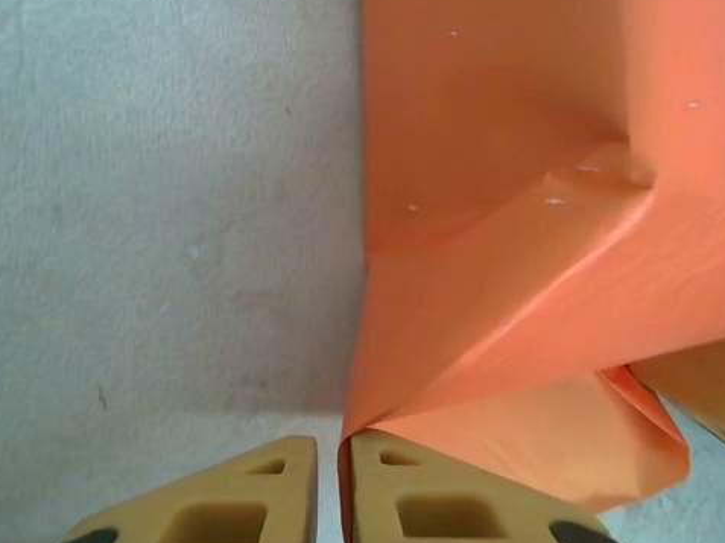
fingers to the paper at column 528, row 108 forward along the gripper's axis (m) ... 0.02
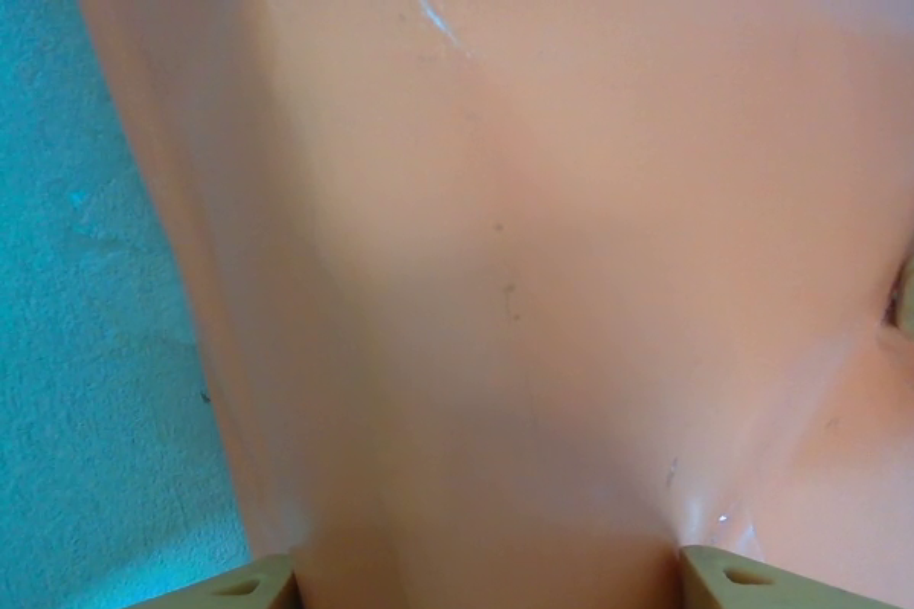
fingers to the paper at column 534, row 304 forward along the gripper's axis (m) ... 0.01
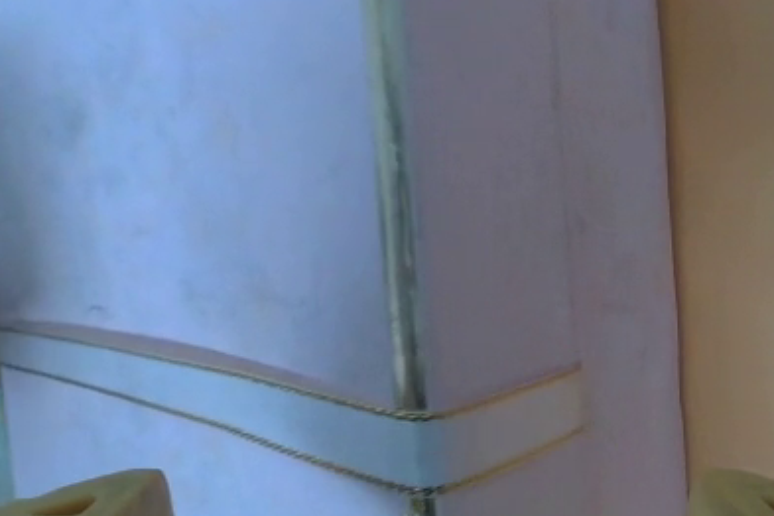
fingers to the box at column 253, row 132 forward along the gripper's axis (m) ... 0.03
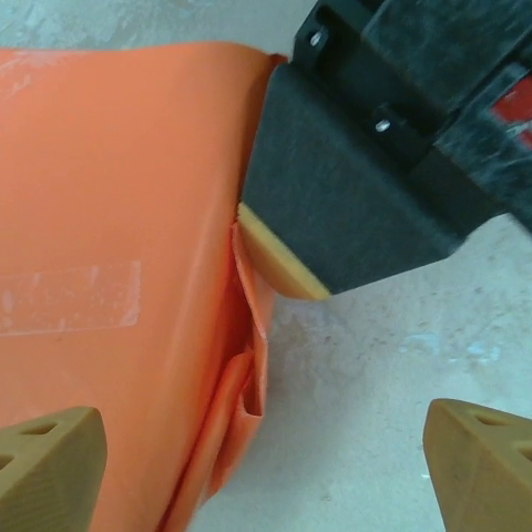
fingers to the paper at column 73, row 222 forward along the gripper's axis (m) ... 0.05
